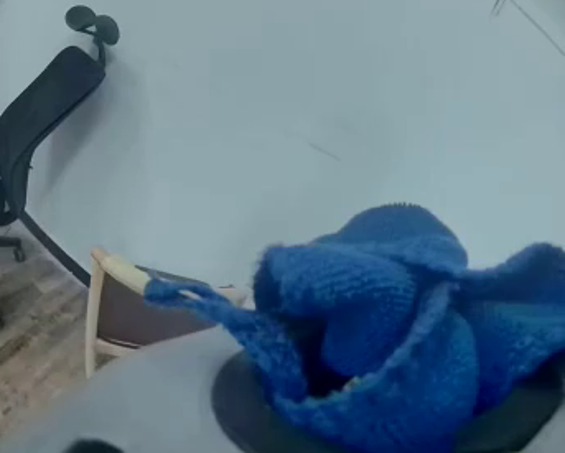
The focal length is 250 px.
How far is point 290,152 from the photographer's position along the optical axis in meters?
0.881

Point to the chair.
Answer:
[122, 307]

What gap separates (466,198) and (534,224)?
18.26 inches

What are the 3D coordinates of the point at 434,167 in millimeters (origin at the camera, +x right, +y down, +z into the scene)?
(574, -220, 811)

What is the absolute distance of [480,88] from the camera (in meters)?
0.681

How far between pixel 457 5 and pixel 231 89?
100.0 cm

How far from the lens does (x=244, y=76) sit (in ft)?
2.727

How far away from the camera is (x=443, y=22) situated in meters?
0.631

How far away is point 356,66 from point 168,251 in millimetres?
1020

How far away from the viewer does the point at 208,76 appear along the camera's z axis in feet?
2.788

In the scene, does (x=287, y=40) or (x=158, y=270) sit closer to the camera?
(x=287, y=40)

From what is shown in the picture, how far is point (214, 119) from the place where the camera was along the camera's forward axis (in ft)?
2.914

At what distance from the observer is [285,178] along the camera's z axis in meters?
0.910

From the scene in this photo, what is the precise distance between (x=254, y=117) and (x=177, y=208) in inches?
17.85

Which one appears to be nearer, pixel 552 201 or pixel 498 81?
pixel 498 81

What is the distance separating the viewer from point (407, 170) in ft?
2.735

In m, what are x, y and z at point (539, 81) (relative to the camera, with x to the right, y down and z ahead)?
(1.142, -0.652, 0.598)

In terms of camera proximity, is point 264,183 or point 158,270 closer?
point 264,183
